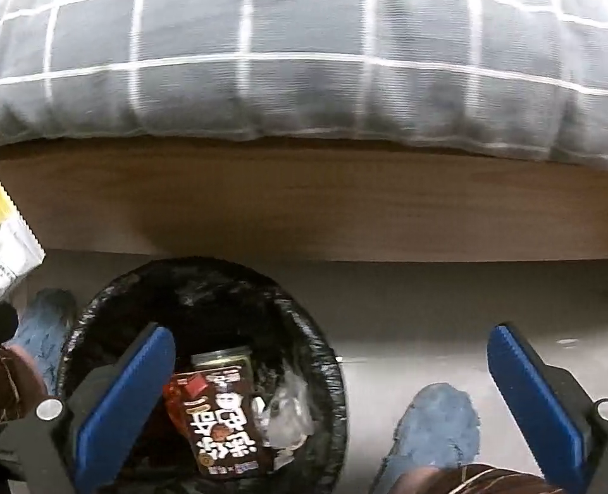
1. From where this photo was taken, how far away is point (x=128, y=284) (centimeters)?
I'd say 34.7 centimeters.
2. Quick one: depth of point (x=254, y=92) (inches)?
Approximately 5.8 inches.
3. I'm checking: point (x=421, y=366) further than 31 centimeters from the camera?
Yes
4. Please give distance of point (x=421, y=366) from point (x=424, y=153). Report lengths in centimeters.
Estimated: 43.2 centimeters.
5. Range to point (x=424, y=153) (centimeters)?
I'd say 20.0 centimeters.
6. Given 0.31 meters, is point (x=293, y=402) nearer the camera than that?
No
